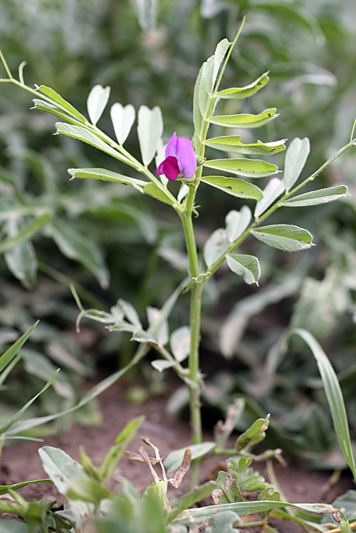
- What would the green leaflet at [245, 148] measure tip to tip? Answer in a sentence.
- Taking its longest dimension, the green leaflet at [245, 148] measures about 0.9 inches.
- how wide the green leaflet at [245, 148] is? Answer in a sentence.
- The green leaflet at [245, 148] measures 0.2 inches across.
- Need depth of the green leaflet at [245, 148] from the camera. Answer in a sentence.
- From the viewpoint of this photo, the green leaflet at [245, 148] is 7.5 inches away.
